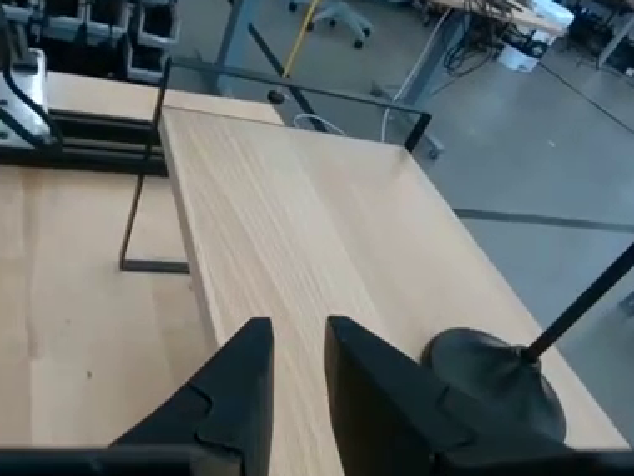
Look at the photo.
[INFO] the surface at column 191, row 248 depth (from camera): 25.5 centimeters
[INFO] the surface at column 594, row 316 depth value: 241.3 centimeters
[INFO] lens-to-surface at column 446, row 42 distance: 277.6 centimeters
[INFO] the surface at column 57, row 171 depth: 46.6 centimeters
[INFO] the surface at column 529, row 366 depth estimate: 25.4 centimeters
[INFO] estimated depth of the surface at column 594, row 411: 28.3 centimeters
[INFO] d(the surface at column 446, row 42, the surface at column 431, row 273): 270.8 centimeters
